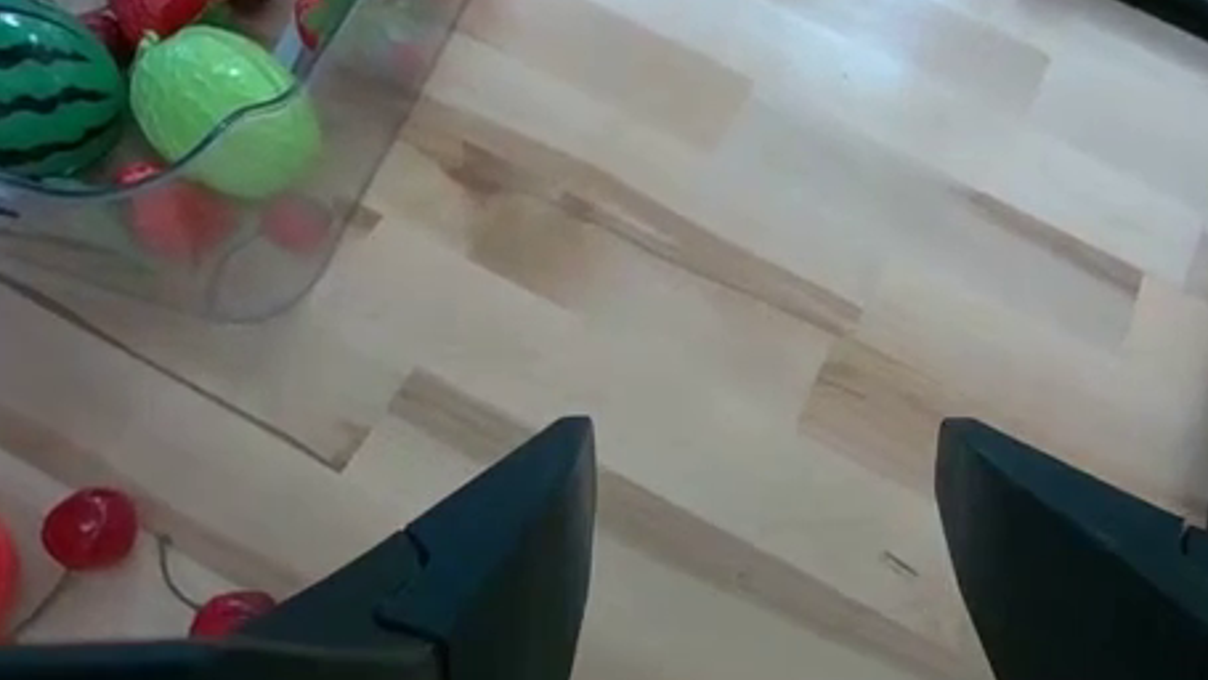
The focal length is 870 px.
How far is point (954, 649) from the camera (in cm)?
28.7
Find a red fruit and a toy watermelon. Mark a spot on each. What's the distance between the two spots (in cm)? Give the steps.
Red fruit: at (88, 527), depth ≈ 25.3 cm
Toy watermelon: at (6, 75), depth ≈ 26.5 cm
Gap in the image plane ≈ 14.1 cm
Depth gap = 26.5 − 25.3 = 1.2 cm
Distance = √(gap in the image plane² + depth gap²) = √(14.1² + 1.2²) = 14.2 cm
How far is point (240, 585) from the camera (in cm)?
26.9
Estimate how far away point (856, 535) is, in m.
0.30
